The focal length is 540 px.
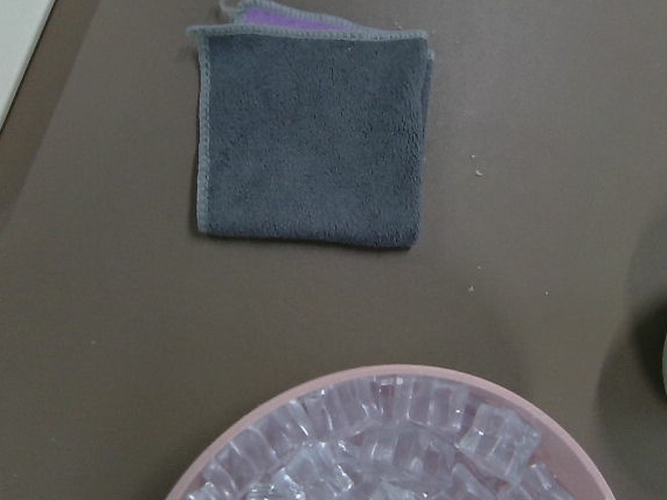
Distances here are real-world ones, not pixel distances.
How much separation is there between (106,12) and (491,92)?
222 mm

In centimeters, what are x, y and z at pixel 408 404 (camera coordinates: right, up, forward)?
(3.1, -6.5, 22.8)

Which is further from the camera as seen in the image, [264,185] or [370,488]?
[264,185]

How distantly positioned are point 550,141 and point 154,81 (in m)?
0.232

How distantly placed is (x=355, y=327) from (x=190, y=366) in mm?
91

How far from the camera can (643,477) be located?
0.318m

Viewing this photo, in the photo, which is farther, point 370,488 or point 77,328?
point 77,328

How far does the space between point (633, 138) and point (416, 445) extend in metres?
0.232

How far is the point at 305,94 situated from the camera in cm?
29.7

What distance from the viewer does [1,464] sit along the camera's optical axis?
280 millimetres

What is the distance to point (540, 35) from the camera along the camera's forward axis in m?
0.324

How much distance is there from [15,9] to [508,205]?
0.293 m

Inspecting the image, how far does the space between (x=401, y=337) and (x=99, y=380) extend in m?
0.163

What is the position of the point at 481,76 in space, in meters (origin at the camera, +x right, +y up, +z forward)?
(0.089, 0.104, 0.319)

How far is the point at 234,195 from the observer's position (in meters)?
0.287

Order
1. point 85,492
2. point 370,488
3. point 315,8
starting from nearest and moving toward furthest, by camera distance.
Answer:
point 370,488 < point 85,492 < point 315,8

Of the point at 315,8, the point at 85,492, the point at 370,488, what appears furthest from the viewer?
the point at 315,8

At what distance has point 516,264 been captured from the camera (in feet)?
1.038

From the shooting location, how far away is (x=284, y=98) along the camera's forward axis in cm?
29.6

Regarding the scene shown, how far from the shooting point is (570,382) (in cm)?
31.6

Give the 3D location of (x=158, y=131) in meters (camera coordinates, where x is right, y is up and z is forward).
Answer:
(-0.096, 0.065, 0.296)

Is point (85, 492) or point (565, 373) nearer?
point (85, 492)

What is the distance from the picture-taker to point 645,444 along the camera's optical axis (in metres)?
0.319
